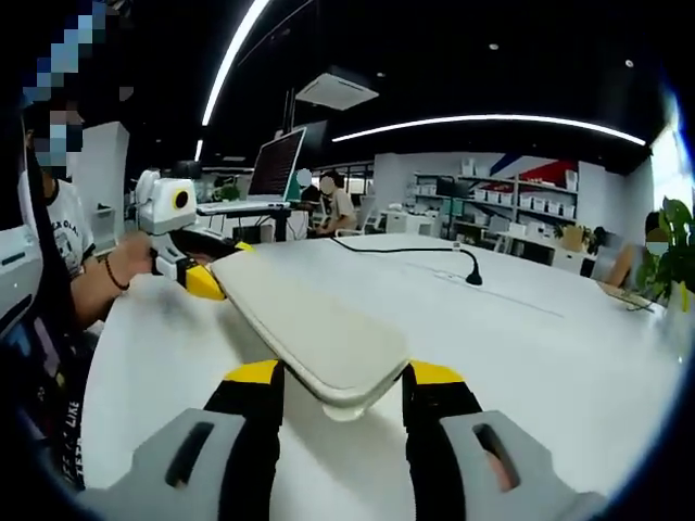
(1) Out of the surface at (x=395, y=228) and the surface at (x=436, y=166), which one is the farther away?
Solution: the surface at (x=436, y=166)
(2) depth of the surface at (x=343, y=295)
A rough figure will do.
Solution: 1 ft
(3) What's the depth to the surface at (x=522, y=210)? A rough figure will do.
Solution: 11 ft
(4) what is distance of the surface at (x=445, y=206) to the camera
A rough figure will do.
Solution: 12 ft
